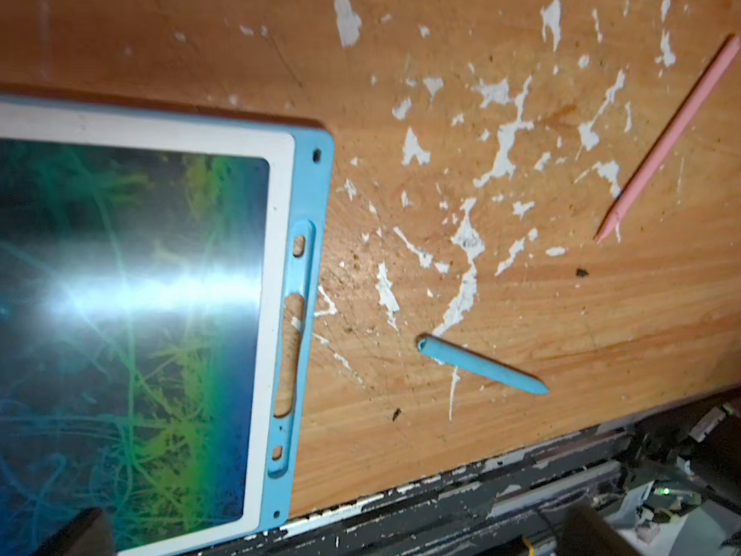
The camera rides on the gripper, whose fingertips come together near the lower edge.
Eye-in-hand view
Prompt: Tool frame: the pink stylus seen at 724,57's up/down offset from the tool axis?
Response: Shift 0.078 m up to line up.

